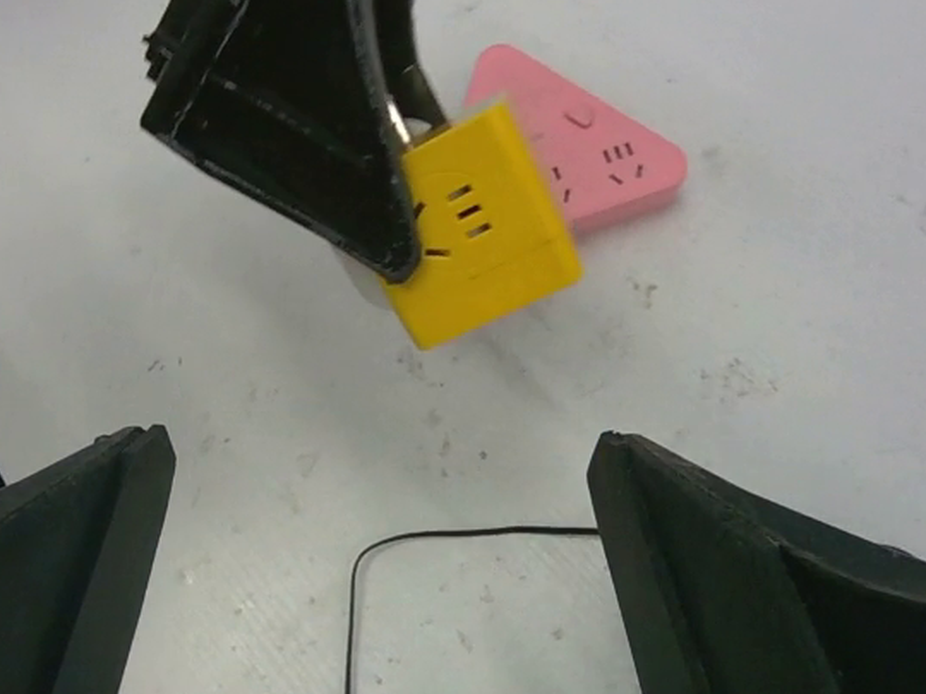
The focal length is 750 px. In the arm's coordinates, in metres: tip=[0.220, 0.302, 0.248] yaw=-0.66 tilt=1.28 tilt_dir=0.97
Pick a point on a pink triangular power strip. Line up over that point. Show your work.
Pink triangular power strip: at (614, 168)
Going straight down, the gripper lands at: (468, 579)
Error right in the image: about 0.090 m
Error up in the image: about 0.210 m
Image right, in the arm's axes = (cos(yaw), sin(yaw)) = (cos(-0.66), sin(-0.66)) = (0.790, -0.613)
Image up, in the arm's axes = (-sin(yaw), cos(yaw)) = (0.613, 0.790)
Move = error right * image right + error up * image up = 0.090 * (0.790, -0.613) + 0.210 * (0.613, 0.790) = (0.200, 0.111) m
Target = tip + move = (0.220, 0.302) + (0.200, 0.111) = (0.420, 0.413) m
Distance to move = sqrt(0.200^2 + 0.111^2) = 0.229 m
Lined up before the move (within 0.02 m)? 0.229 >= 0.02, so no
